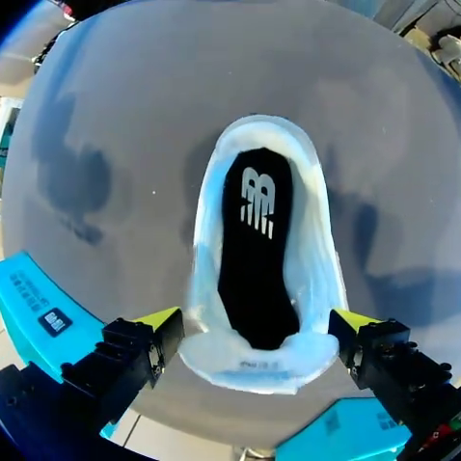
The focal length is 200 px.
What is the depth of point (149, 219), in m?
0.217
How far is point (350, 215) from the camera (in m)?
0.208
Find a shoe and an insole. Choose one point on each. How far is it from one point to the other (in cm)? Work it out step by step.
Shoe: pixel (253, 176), depth ≈ 16.3 cm
Insole: pixel (257, 198), depth ≈ 16.8 cm
Difference in the image plane ≈ 1.8 cm
Depth difference = 16.8 - 16.3 = 0.5 cm
Straight-line distance = sqrt(difference in the image plane^2 + depth difference^2) = sqrt(1.8^2 + 0.5^2) = 1.9 cm
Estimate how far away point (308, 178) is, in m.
0.118
